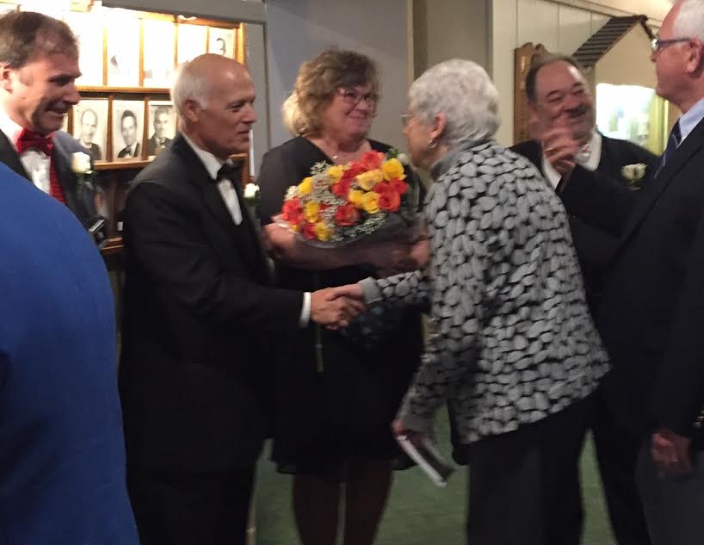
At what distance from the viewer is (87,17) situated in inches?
148

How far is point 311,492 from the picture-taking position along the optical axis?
113 inches

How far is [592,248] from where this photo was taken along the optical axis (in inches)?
103

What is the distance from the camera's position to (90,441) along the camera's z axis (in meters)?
1.00

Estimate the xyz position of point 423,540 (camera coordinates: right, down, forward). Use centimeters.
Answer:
(29, 107, 341)

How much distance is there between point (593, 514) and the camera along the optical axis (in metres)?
3.61

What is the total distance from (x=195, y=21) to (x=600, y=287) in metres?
2.57

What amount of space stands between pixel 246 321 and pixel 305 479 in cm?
87

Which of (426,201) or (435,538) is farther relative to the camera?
(435,538)

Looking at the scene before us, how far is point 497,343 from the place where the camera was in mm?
2084

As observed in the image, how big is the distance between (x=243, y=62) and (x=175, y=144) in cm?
202

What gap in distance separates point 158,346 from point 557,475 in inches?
42.8

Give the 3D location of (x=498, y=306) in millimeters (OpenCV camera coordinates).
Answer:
(359, 82, 2084)

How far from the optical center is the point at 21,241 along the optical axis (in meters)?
0.91

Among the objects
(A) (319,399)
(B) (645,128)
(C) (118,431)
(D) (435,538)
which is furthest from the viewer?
(B) (645,128)

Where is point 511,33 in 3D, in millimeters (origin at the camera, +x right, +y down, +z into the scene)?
(1234, -1849, 6578)

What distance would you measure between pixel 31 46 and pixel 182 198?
562mm

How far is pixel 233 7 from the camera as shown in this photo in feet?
11.6

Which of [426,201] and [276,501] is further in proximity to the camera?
[276,501]

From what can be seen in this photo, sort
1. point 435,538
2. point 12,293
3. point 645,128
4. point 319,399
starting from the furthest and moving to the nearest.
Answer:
point 645,128, point 435,538, point 319,399, point 12,293

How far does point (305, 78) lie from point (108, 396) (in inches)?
78.4

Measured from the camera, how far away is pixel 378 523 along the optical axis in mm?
2977

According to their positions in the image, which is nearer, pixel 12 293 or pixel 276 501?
pixel 12 293
